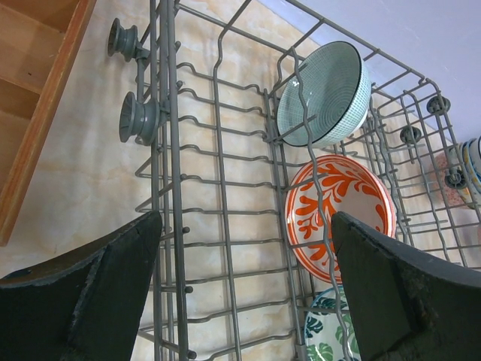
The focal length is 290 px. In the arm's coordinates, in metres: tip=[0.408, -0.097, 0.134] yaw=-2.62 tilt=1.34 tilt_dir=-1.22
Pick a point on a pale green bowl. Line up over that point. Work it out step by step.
Pale green bowl: at (336, 92)
Spot straight below the gripper: (168, 251)
Offset right in the picture ~ 0.143 m
Offset up in the picture ~ 0.174 m
Picture right, in the arm's axes = (cos(yaw), sin(yaw)) = (cos(-2.62), sin(-2.62)) = (-0.867, -0.498)
Picture up, in the arm's axes = (-sin(yaw), cos(yaw)) = (0.498, -0.867)
Move = offset right * picture right + offset up * picture up = 0.143 * (-0.867, -0.498) + 0.174 * (0.498, -0.867) = (-0.037, -0.222) m
Target = tip + move = (0.408, -0.097) + (-0.037, -0.222) = (0.371, -0.319) m
Distance to move = sqrt((-0.037)**2 + (-0.222)**2) = 0.225 m
Lined up to begin with (within 0.02 m)? 0.225 >= 0.02, so no
